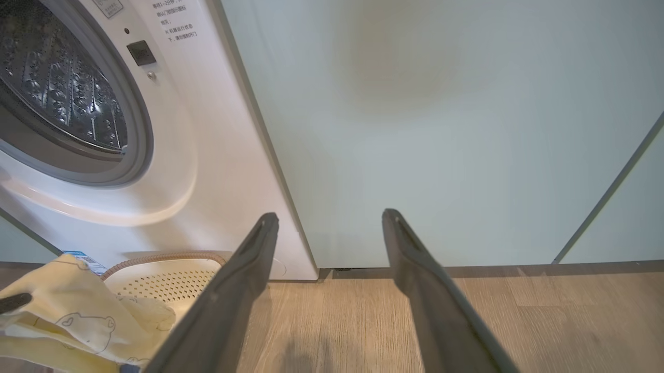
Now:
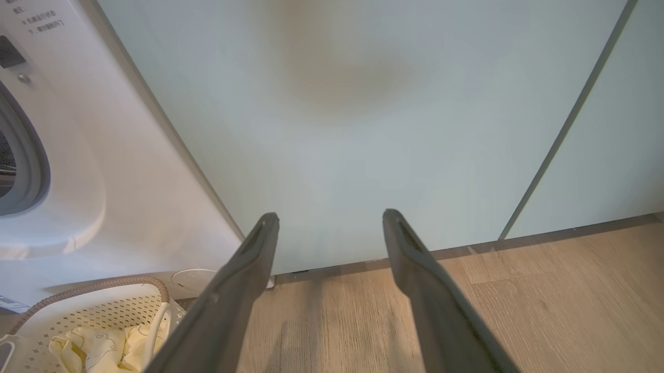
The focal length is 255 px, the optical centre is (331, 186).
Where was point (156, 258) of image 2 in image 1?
[223, 237]
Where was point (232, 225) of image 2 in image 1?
[295, 216]
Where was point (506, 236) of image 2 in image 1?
[561, 261]
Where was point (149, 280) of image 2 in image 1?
[213, 256]
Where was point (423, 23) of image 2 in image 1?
[499, 47]
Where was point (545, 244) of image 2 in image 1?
[602, 276]
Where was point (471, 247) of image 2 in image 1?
[520, 268]
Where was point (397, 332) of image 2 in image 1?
hidden
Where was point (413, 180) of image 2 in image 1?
[470, 191]
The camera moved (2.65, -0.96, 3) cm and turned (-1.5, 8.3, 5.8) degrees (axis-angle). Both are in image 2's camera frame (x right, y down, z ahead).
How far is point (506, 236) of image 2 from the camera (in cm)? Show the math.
Same point in image 1: (561, 261)
Lens distortion: too large to triangulate
Depth by eye ~ 44.1 cm
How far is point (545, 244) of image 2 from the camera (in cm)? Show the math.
Same point in image 1: (602, 276)
Lens distortion: too large to triangulate
Depth by eye ~ 51.0 cm
